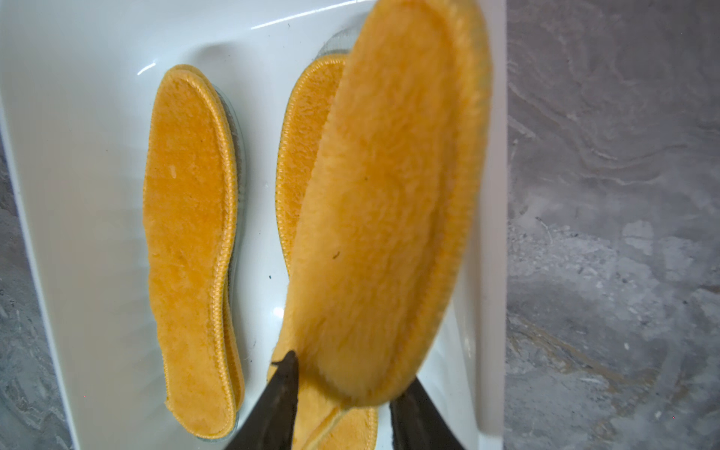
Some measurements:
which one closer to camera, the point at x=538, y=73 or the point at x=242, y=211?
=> point at x=538, y=73
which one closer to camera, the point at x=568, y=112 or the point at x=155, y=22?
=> point at x=568, y=112
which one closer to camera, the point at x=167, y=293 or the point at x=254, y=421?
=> point at x=254, y=421
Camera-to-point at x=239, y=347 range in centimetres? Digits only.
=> 20.2
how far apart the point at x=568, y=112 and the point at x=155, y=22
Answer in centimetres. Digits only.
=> 23.6
